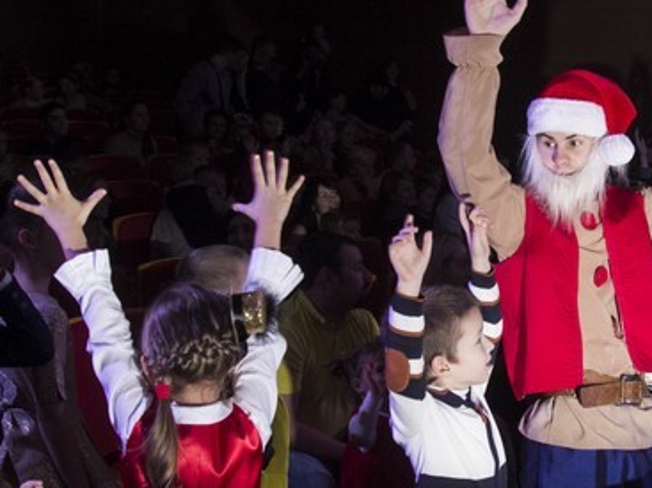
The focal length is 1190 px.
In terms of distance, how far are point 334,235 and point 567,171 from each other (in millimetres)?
1159

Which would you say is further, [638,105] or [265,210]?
[638,105]

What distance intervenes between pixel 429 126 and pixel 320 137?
9.73 feet

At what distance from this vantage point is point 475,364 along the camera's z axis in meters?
2.25

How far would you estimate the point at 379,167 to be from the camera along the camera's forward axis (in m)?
8.37

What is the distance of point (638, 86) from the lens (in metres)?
9.23

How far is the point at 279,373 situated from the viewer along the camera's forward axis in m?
3.01

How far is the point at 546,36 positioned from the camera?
31.9 ft

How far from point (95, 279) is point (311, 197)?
2904 millimetres

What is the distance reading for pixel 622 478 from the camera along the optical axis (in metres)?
2.33

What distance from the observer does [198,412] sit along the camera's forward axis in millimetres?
1931

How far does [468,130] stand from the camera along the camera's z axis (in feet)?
7.41

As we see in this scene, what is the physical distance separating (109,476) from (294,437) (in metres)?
0.73

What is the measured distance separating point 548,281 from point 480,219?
22 cm

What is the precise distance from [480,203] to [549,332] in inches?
11.3

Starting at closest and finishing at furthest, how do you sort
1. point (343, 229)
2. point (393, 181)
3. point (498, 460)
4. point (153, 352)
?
point (153, 352), point (498, 460), point (343, 229), point (393, 181)

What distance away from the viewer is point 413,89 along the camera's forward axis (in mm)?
10722

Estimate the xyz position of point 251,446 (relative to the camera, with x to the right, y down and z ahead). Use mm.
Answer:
(-123, 334, 1960)

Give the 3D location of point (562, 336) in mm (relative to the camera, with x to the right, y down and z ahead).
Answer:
(463, 180, 2301)

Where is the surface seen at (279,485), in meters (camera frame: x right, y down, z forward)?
(-0.11, 0.59, 2.87)

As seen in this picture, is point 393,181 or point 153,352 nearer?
point 153,352

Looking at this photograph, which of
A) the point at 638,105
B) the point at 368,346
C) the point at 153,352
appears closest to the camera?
the point at 153,352
